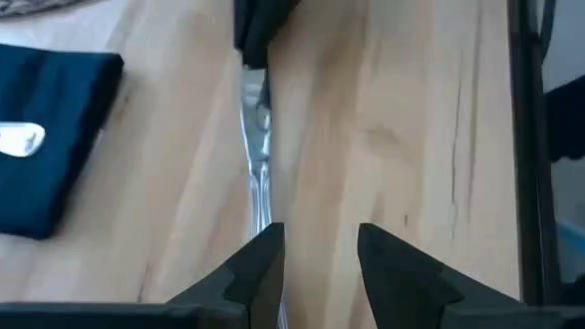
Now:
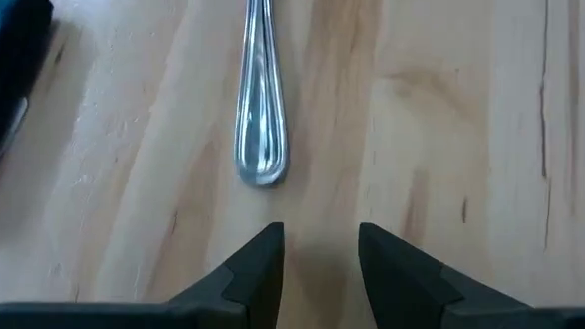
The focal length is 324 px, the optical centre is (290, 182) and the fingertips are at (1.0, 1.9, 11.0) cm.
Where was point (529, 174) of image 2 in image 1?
[444, 200]
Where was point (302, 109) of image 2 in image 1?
[306, 148]
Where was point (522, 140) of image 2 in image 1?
[441, 178]
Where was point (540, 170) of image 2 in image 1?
[451, 198]
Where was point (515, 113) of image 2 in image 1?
[438, 160]
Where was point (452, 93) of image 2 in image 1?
[402, 145]
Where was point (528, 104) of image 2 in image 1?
[446, 155]
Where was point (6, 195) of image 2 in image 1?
[92, 201]
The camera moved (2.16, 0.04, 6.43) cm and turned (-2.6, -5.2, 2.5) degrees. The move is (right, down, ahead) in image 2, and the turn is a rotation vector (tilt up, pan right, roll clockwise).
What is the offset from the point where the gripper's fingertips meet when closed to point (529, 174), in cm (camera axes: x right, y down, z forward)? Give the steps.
Match in image 1: (444, 200)
Lens distortion: small
Without the rotation = (444, 200) rotated by (2.6, 5.2, -2.5) degrees = (482, 178)
Shift in x = 482 - 529 = -47 px
Pixels from centre = 482 - 290 = 192 px
Depth = (focal length * move right - pixels from centre * move ahead) / shift = (324 * 2.16 - 192 * 6.43) / (-47) = (699.84 - 1234.56) / (-47) = -534.72 / (-47) = 11.4 cm
Right of the camera: about 8.6 cm
Down from the camera: about -0.3 cm
From the fingertips = (right, down, depth) - fingertips = (8.6, -0.3, 11.4) - (1.0, 1.9, 11.0) = (7.6, -2.2, 0.4) cm
Is that point where the fingertips would close? no
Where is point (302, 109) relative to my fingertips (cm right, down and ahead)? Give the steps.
Match in image 1: (306, 148)
Lens distortion: small
Without the rotation = (306, 148) rotated by (2.6, 5.2, -2.5) degrees = (334, 131)
Shift in x = 334 - 302 = 32 px
Pixels from centre = 334 - 290 = 44 px
Depth = (focal length * move right - pixels from centre * move ahead) / shift = (324 * 2.16 - 44 * 6.43) / 32 = (699.84 - 282.92) / 32 = 416.92 / 32 = 13.0 cm
Right of the camera = (x - centre x) * depth / focal length = (302 - 290) * 13.0 / 324 = 0.5 cm
Down from the camera = (y - centre y) * depth / focal length = (109 - 182) * 13.0 / 324 = -2.9 cm
From the fingertips = (right, down, depth) - fingertips = (0.5, -2.9, 13.0) - (1.0, 1.9, 11.0) = (-0.5, -4.8, 2.0) cm
Is that point where the fingertips would close? no
